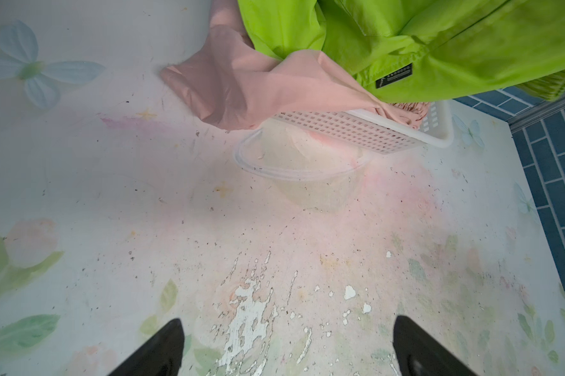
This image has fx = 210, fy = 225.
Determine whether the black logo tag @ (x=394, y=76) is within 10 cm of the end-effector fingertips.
no
